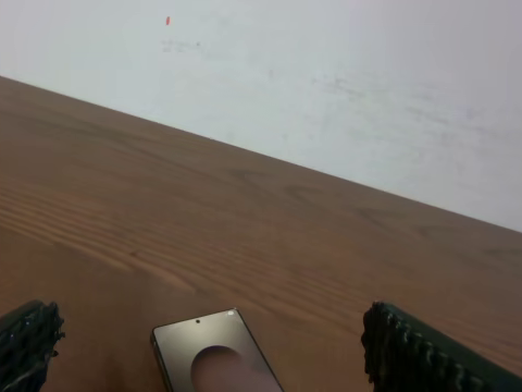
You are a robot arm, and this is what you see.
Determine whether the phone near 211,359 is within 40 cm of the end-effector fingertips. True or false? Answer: True
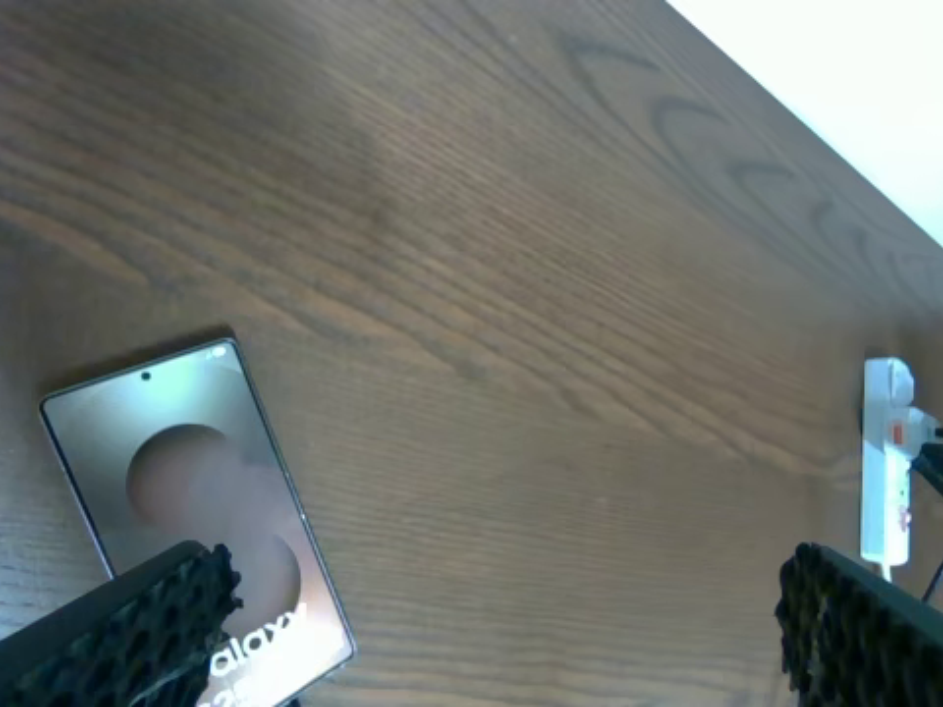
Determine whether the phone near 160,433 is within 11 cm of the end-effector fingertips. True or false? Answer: False
